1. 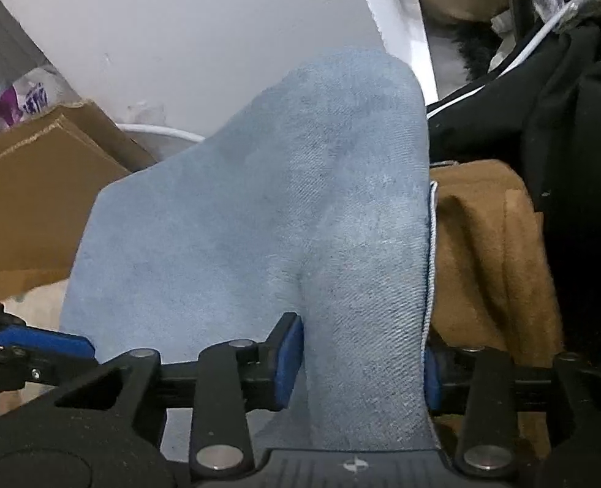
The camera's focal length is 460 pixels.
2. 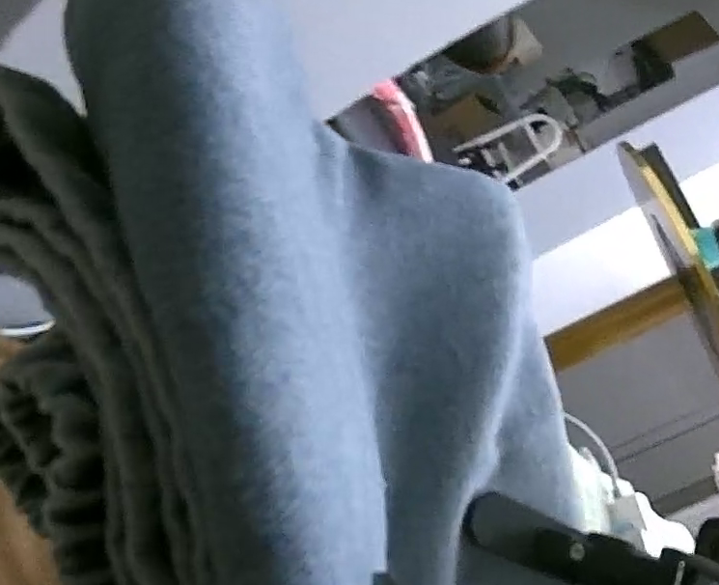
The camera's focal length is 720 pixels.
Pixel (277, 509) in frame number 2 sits 8.2 cm from the camera.
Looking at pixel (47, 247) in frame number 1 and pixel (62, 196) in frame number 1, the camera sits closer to pixel (62, 196) in frame number 1.
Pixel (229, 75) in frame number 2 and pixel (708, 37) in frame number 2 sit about 343.8 cm from each other.
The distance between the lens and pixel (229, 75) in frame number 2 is 8.9 cm.
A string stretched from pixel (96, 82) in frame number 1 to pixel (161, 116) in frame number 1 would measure 5.9 cm.
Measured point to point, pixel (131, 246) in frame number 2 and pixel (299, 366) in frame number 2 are 2.6 cm apart.
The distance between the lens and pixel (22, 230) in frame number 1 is 50.3 cm.
